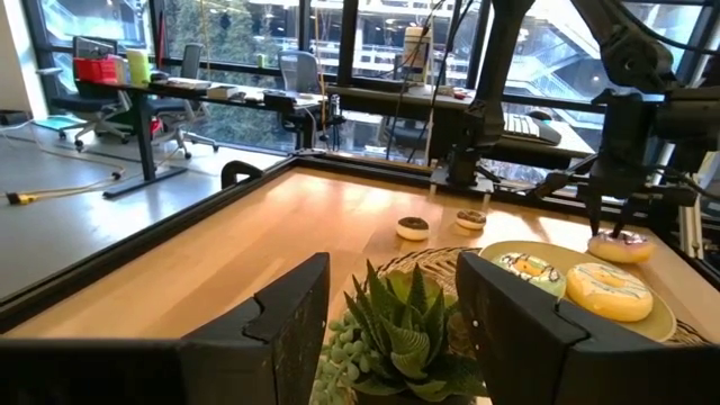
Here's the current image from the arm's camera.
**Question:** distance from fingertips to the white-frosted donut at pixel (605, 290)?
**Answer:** 381 millimetres

